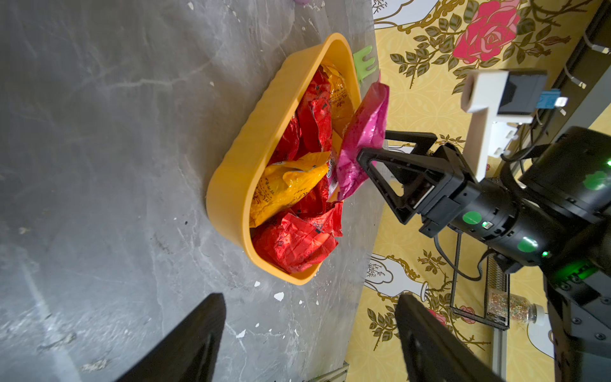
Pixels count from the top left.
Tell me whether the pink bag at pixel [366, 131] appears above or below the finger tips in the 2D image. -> Above
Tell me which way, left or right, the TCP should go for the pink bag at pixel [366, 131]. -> Right
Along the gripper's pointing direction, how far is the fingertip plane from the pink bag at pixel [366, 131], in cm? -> 15 cm
